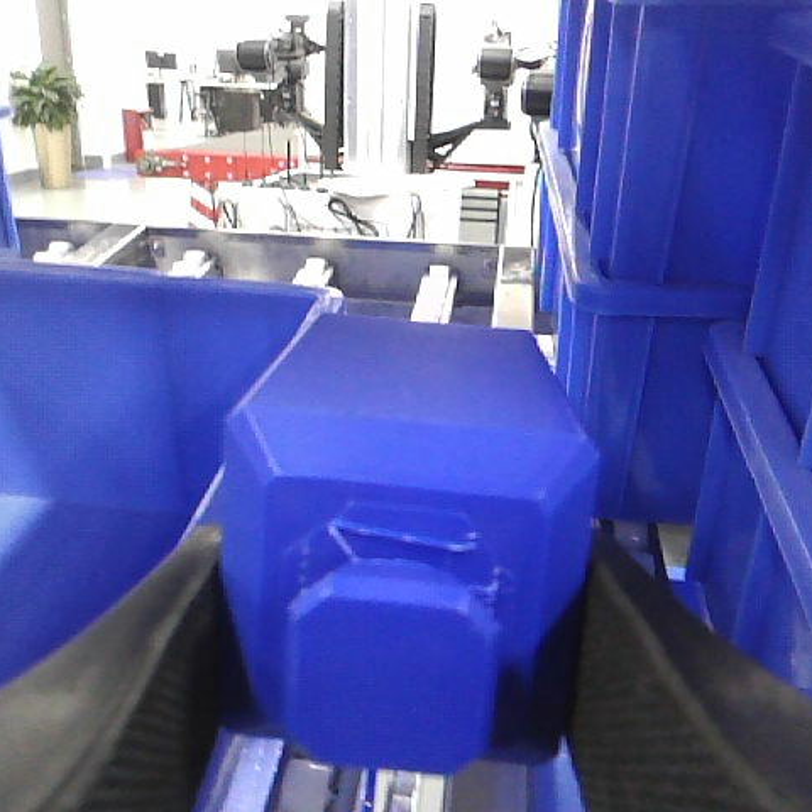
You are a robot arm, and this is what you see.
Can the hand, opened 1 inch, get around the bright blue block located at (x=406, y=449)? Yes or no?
no

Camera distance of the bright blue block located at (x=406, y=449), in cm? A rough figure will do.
10

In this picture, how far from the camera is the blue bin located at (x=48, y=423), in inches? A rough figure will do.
21

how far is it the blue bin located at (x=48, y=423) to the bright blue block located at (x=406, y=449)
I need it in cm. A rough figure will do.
50

